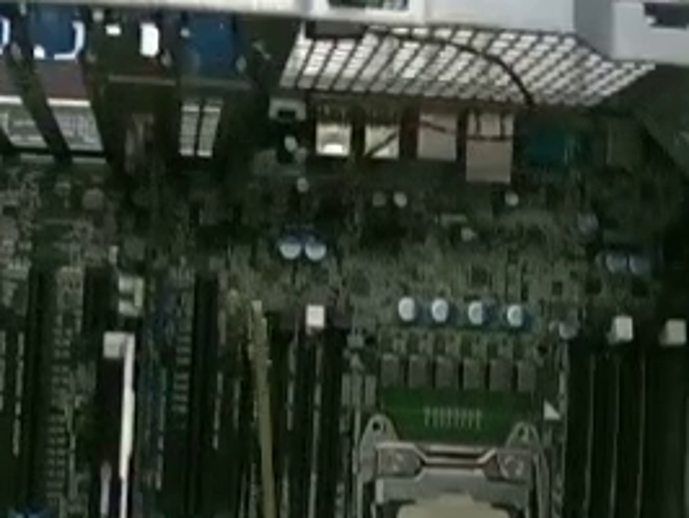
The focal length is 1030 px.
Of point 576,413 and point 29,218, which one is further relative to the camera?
point 576,413

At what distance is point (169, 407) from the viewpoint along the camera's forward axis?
375 mm

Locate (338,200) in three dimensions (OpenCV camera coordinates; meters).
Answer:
(-0.003, -0.022, 0.394)

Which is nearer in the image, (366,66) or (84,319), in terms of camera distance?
(366,66)

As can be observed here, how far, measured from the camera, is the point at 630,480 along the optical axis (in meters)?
0.400

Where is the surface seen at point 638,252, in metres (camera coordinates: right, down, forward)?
(0.112, -0.002, 0.410)

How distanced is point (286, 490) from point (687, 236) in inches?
7.22

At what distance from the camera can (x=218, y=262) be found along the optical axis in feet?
1.263

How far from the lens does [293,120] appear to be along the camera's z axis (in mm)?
374

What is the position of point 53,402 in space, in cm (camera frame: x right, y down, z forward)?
(-10.7, 5.3, 36.6)

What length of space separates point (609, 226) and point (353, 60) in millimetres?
140

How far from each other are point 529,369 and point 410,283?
0.179ft

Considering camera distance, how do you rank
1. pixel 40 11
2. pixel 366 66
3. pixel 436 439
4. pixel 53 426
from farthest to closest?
pixel 436 439, pixel 53 426, pixel 366 66, pixel 40 11

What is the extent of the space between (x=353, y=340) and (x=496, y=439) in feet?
0.216

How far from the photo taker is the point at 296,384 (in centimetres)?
38.1

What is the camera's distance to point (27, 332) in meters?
0.366

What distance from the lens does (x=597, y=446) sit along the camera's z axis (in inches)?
15.73

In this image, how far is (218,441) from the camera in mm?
377

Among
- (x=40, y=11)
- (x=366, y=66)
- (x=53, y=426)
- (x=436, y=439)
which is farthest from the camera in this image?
(x=436, y=439)

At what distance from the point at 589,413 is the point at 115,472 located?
0.190 meters

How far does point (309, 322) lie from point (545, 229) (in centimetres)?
10.3

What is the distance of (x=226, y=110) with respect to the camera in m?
0.309

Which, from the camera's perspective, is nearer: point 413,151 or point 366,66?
point 366,66
